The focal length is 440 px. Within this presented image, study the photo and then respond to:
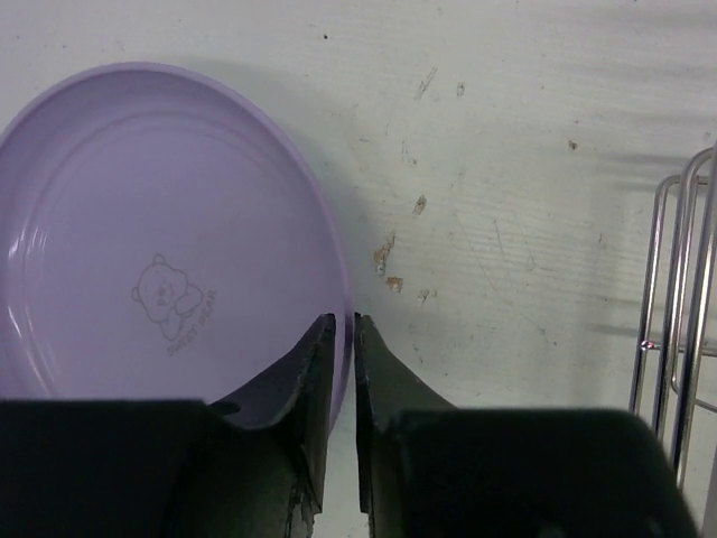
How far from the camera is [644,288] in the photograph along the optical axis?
18.6cm

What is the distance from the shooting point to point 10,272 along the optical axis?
8.34 inches

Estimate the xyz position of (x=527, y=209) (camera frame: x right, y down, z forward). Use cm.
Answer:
(7.1, -2.8, 19.2)

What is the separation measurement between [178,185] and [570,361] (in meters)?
0.191

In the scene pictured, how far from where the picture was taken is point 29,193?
0.203 metres

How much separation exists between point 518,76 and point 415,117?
4.8cm

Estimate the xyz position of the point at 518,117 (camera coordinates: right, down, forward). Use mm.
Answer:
(67, -68, 191)

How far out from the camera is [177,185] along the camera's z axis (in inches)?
7.66

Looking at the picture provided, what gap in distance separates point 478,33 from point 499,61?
0.015 m

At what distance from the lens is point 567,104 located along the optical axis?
0.187m

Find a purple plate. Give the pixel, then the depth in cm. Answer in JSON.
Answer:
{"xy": [146, 237], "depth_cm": 20.2}

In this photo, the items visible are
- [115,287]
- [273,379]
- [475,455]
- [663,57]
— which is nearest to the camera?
[475,455]

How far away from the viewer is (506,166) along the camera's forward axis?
19.3 centimetres

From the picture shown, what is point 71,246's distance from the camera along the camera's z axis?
209 millimetres

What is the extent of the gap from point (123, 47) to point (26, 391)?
17.7 centimetres

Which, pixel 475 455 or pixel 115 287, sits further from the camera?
pixel 115 287

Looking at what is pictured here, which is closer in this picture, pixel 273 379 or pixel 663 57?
pixel 273 379

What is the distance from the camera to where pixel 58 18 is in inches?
8.67
